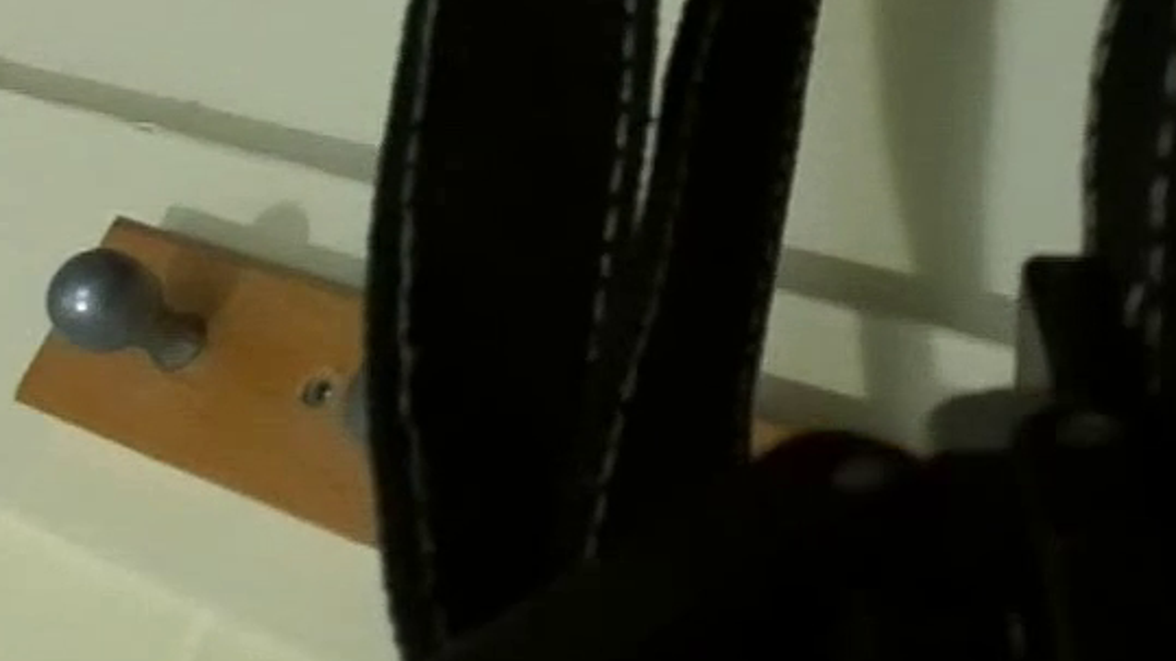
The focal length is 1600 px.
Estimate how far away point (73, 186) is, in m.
0.38
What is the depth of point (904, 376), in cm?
28.3
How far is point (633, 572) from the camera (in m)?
0.11
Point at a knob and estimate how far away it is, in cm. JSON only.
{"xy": [108, 310], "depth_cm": 29.1}
